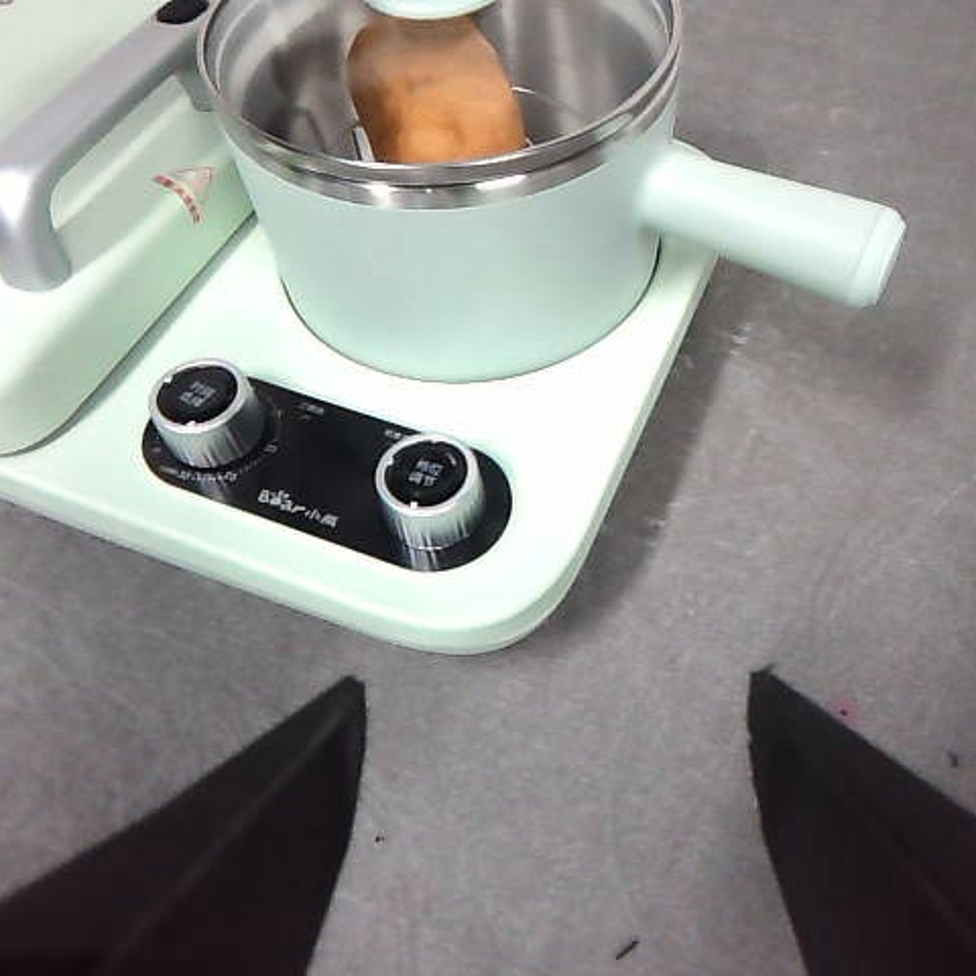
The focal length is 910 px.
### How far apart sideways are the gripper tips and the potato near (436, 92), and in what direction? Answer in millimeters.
Estimate: 38 mm left.

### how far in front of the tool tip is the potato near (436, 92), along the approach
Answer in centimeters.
Approximately 22.2 cm.

